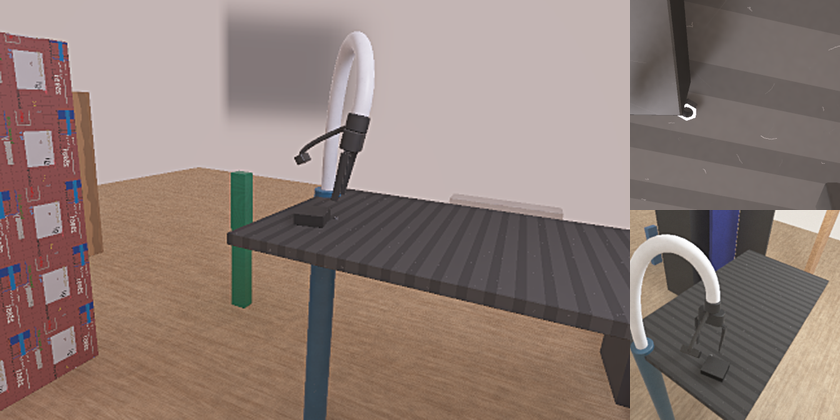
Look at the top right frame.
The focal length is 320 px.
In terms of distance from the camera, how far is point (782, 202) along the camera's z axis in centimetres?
21.3

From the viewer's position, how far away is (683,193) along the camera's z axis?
21.0 centimetres

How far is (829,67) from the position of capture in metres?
0.16

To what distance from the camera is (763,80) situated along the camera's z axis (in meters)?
0.16

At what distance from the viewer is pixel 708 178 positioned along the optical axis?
0.660 ft

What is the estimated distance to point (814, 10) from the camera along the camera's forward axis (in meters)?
0.14
